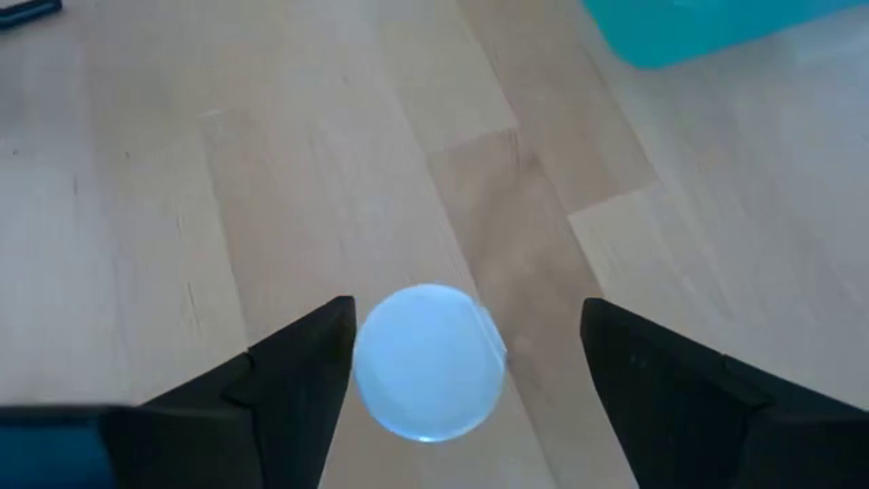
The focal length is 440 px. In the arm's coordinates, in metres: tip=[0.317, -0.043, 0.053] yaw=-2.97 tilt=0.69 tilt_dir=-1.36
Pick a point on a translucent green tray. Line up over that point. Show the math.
Translucent green tray: at (659, 31)
Going straight down, the gripper lands at: (464, 344)
Offset right in the image ≈ 0.084 m
Offset up in the image ≈ 0.127 m
Image right, in the arm's axes = (cos(yaw), sin(yaw)) = (cos(-2.97), sin(-2.97)) = (-0.985, -0.171)
Image up, in the arm's axes = (-sin(yaw), cos(yaw)) = (0.171, -0.985)
Move = offset right × image right + offset up × image up = 0.084 × (-0.985, -0.171) + 0.127 × (0.171, -0.985) = (-0.061, -0.139) m
Goal = tip + move = (0.317, -0.043) + (-0.061, -0.139) = (0.256, -0.182) m
Length of the move = √((-0.061)² + (-0.139)²) = 0.152 m
Lined up already (within 0.02 m)? 0.152 ≥ 0.02, so no
